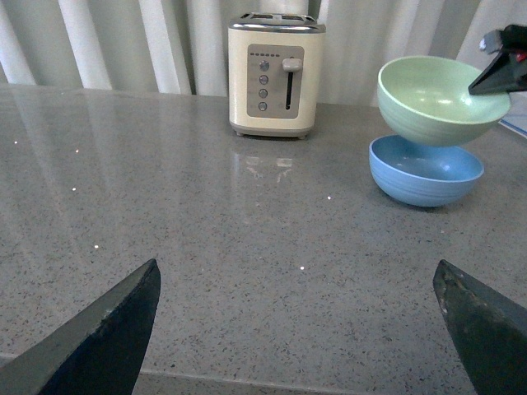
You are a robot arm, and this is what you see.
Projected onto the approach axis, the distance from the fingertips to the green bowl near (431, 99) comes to 38.1 cm.
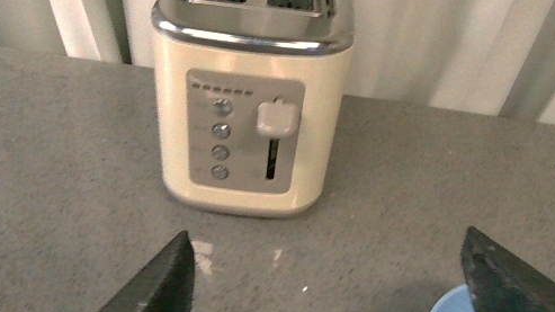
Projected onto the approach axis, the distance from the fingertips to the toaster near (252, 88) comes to 24.0 cm.
